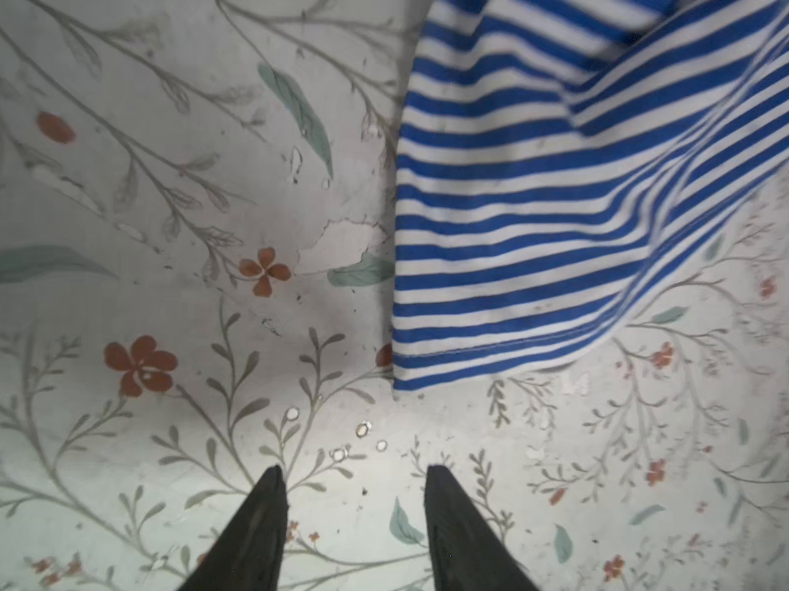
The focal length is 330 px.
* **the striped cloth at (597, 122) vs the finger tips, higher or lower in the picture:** higher
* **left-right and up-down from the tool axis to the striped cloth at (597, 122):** 8 cm right; 9 cm up
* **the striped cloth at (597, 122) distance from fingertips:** 14 cm
